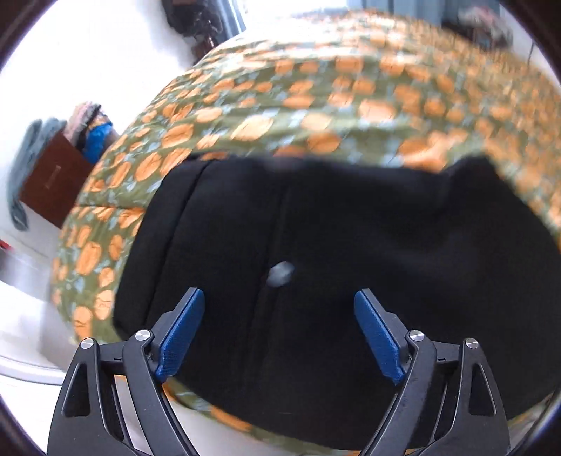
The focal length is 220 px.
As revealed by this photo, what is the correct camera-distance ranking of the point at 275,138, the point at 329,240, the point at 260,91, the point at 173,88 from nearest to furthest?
the point at 329,240 → the point at 275,138 → the point at 260,91 → the point at 173,88

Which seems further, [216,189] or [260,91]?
[260,91]

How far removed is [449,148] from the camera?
0.174 m

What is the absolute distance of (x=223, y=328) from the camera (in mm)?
112

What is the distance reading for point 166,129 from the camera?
286 mm

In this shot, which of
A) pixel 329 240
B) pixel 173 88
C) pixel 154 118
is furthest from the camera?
pixel 173 88

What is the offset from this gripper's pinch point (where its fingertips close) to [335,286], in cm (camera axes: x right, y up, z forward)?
(3.1, 0.5, -1.7)

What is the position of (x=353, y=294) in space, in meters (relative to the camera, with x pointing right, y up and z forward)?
(0.042, -0.034, 0.111)

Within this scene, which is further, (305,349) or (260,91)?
(260,91)

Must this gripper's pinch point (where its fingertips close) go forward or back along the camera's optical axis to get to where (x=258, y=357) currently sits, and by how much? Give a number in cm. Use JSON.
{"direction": "back", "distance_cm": 2.7}

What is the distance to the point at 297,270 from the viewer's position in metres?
0.120

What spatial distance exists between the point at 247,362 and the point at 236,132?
0.233 meters

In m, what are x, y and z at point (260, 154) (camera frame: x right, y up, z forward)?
(-0.018, 0.078, 0.207)

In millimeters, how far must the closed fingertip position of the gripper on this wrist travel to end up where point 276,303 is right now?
17

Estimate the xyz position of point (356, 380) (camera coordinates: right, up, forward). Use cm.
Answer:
(4.1, -7.8, 8.9)

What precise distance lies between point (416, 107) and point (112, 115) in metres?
1.862

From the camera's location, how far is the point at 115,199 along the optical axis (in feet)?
0.791

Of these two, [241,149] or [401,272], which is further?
[241,149]

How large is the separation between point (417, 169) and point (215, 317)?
0.182m

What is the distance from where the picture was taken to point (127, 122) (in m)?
1.277

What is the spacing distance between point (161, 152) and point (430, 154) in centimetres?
33.0

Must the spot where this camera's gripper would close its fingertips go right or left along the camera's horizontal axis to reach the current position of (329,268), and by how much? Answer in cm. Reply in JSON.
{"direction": "right", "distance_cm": 2.9}

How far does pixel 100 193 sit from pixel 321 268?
36.0cm

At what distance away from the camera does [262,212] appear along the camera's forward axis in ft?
0.436

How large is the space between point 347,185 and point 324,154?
0.069 metres

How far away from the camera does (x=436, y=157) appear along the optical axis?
0.169 m

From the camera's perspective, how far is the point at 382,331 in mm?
75
